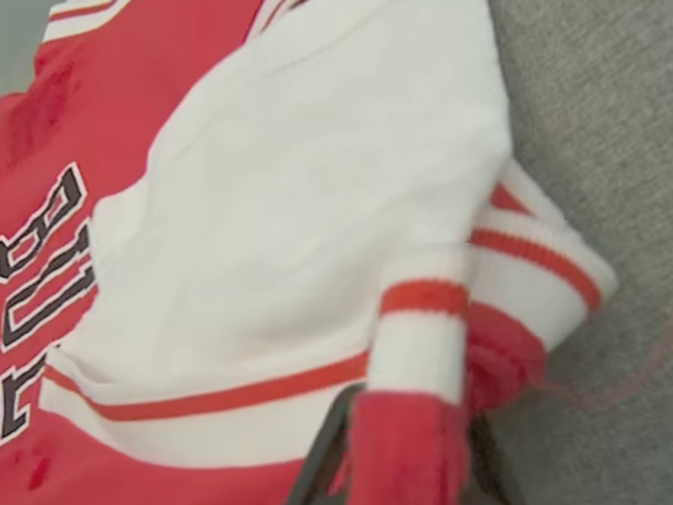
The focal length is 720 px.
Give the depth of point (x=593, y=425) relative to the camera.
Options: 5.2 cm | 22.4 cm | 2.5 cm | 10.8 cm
10.8 cm
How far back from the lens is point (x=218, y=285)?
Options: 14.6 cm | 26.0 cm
14.6 cm
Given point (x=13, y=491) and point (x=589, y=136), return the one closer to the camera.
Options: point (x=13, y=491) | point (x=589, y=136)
point (x=589, y=136)
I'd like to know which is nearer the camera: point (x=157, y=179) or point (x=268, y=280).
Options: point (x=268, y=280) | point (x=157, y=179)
point (x=268, y=280)
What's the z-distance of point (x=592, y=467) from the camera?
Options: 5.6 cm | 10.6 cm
10.6 cm
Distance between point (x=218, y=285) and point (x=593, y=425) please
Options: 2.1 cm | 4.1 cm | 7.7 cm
7.7 cm
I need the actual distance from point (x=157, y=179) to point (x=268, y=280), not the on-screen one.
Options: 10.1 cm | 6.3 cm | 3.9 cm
6.3 cm
